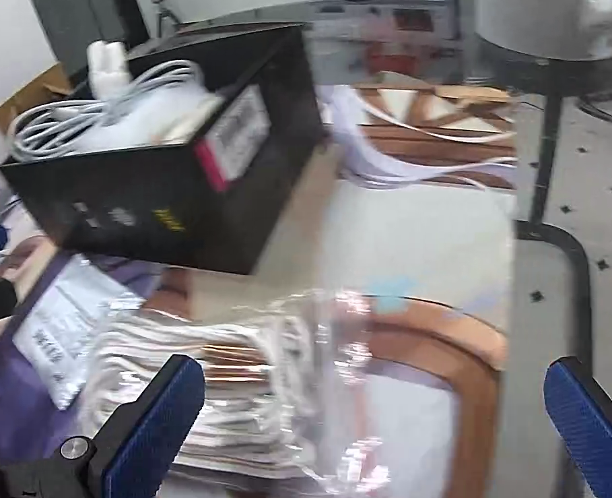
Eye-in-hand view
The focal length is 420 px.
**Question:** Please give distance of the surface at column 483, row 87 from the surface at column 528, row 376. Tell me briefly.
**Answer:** ~8.4 inches

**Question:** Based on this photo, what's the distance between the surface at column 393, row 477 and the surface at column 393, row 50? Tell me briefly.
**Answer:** Looks like 13.7 inches.

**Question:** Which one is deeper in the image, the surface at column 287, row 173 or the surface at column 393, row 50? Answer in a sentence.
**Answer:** The surface at column 393, row 50 is farther.

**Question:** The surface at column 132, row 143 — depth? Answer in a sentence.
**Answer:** I'd estimate 8.1 inches.

